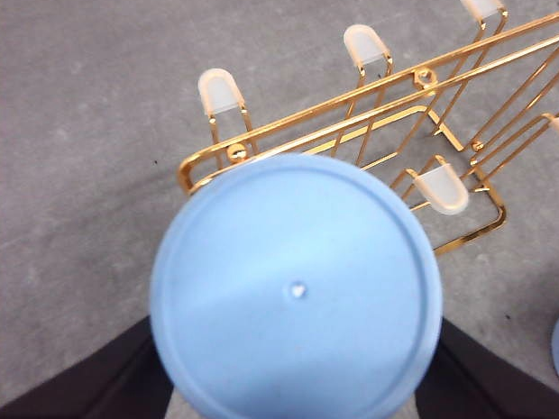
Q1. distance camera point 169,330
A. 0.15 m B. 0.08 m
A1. B

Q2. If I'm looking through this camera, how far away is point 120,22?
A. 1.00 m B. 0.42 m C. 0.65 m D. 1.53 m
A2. B

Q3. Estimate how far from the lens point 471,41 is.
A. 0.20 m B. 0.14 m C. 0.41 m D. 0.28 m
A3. C

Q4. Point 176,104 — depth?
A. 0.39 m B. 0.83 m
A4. A

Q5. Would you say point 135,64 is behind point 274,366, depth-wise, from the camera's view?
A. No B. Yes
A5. B

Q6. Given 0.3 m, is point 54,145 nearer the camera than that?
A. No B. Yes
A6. A

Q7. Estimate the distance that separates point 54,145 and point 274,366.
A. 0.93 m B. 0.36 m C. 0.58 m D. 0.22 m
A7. B

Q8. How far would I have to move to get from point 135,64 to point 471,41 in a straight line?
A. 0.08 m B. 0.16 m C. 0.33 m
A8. C

